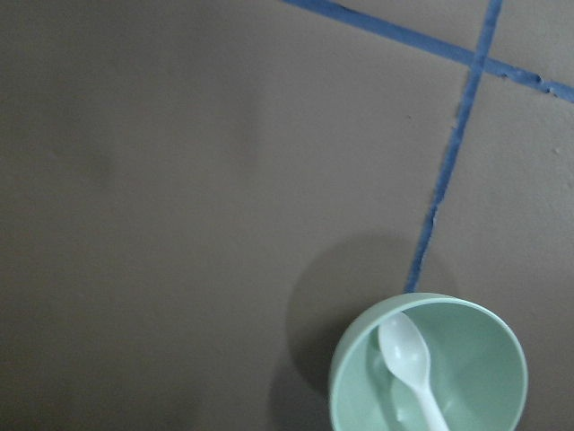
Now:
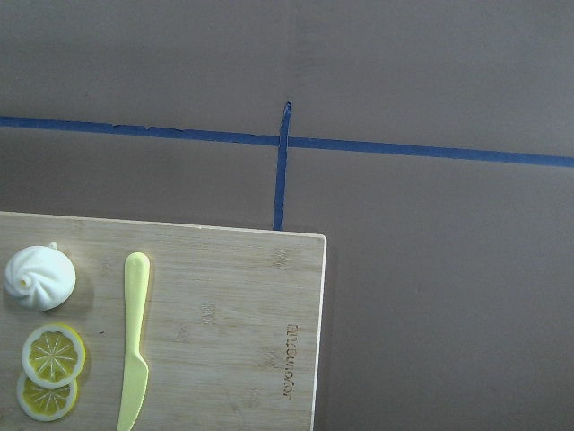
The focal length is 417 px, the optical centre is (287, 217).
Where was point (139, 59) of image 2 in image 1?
out of view
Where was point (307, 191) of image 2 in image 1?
out of view
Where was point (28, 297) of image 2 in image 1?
out of view
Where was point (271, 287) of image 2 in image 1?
out of view
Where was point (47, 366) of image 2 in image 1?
out of view
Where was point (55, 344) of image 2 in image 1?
out of view
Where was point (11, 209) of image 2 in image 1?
out of view
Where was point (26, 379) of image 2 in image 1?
out of view
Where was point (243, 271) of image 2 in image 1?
out of view
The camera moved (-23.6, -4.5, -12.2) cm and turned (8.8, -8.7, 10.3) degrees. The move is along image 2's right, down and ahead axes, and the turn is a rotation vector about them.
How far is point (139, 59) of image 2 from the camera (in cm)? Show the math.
Match in image 1: out of view, so can't triangulate
Estimated depth ≈ 40.7 cm
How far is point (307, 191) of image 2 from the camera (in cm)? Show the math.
Match in image 1: out of view, so can't triangulate
Estimated depth ≈ 40.6 cm
